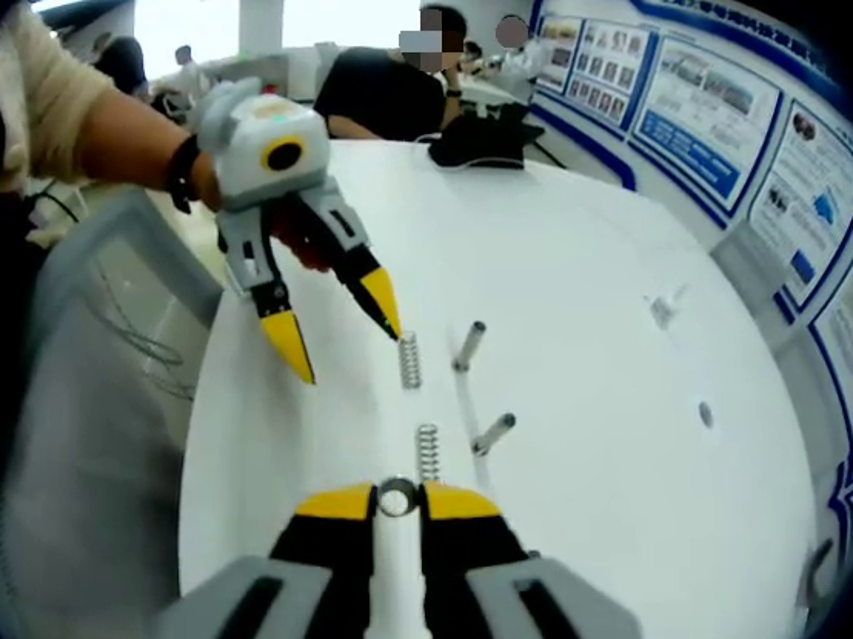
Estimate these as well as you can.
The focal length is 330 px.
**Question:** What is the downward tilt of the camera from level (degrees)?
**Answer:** 48 degrees

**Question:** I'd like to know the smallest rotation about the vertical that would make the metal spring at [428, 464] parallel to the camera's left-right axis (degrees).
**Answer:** 87 degrees

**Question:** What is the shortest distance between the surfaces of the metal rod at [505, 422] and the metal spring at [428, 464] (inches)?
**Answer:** 1.1 inches

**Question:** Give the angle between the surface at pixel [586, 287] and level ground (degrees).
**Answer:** 0 degrees

